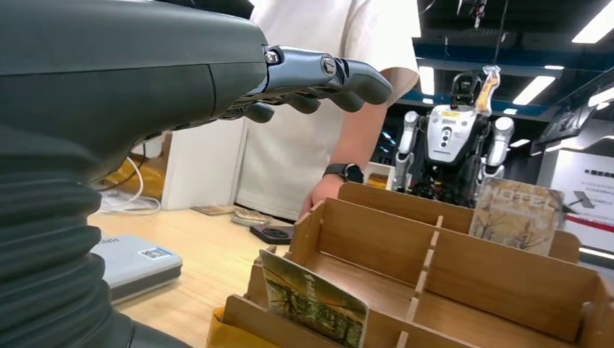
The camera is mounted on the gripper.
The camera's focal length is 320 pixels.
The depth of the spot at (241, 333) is 17 centimeters.
